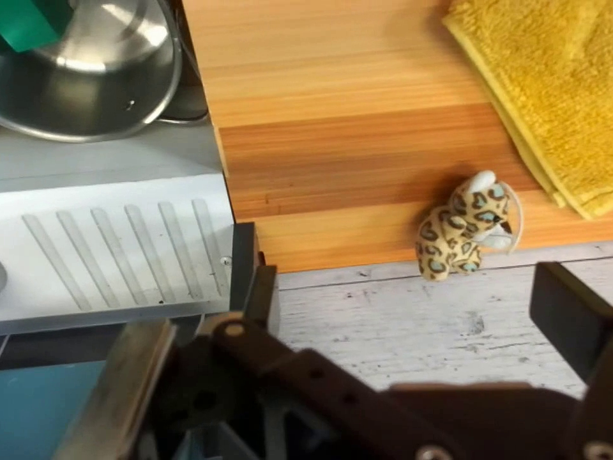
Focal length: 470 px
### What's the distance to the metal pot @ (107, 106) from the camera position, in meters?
0.276 meters

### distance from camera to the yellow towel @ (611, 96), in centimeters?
20.4 centimeters

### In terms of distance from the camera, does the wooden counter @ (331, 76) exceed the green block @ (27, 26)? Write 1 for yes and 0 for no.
0

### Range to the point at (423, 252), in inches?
10.1 inches

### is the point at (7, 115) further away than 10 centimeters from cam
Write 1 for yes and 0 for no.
1

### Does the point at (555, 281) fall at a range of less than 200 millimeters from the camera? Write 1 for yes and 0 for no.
1

